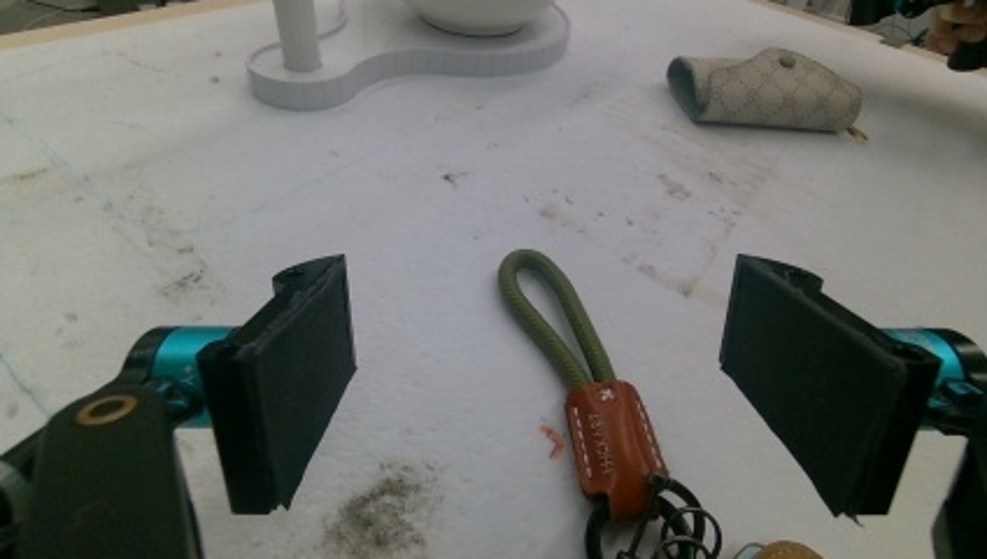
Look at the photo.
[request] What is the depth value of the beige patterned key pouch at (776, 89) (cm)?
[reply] Roughly 31.1 centimetres.
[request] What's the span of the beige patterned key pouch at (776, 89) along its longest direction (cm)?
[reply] Roughly 11.9 centimetres.
